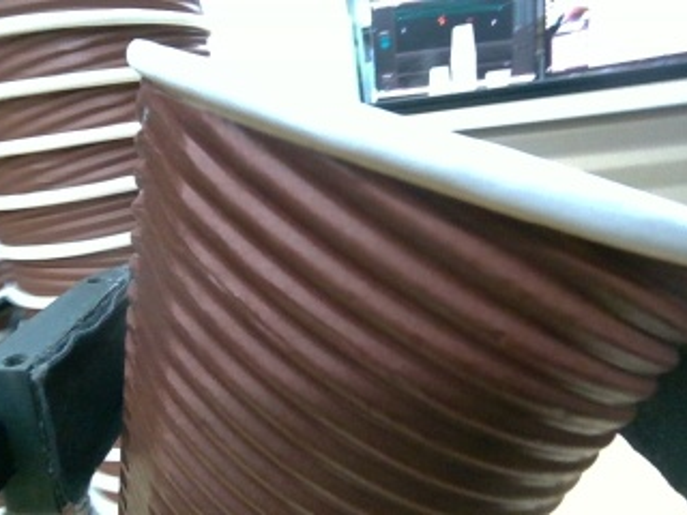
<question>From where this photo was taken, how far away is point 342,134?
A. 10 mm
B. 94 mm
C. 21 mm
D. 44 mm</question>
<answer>D. 44 mm</answer>
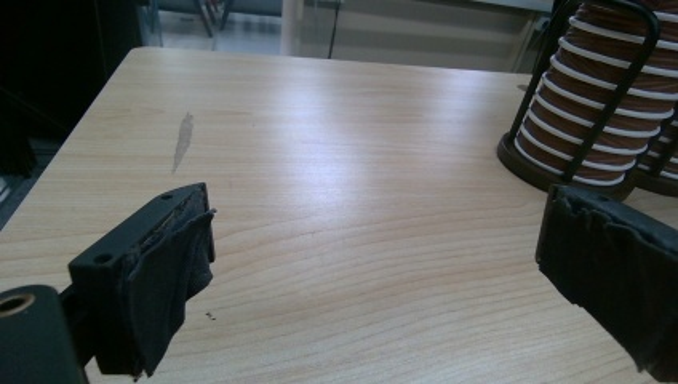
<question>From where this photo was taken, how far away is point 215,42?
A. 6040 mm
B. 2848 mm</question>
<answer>B. 2848 mm</answer>
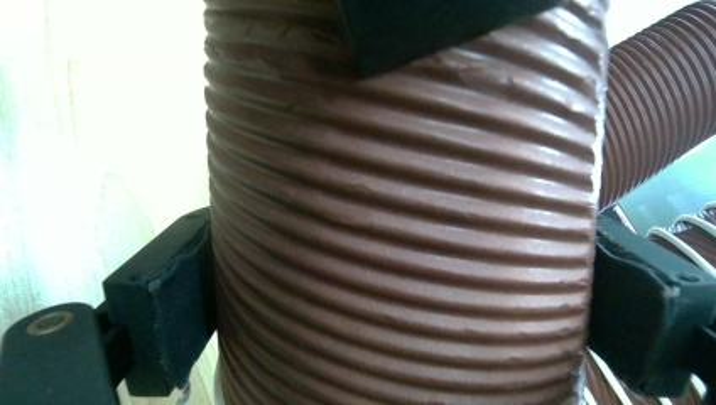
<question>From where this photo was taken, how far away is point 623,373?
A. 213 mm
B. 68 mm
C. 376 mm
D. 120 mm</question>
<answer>B. 68 mm</answer>
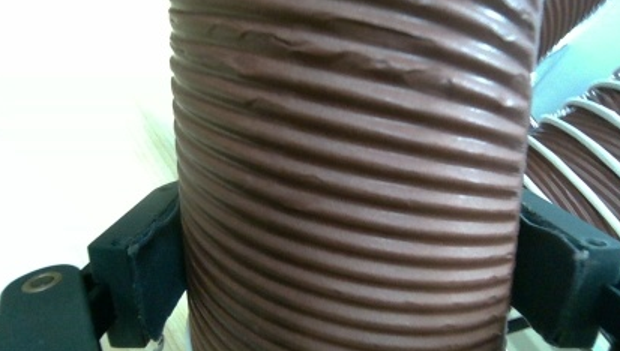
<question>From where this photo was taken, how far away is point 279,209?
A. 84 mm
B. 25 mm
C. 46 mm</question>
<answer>C. 46 mm</answer>
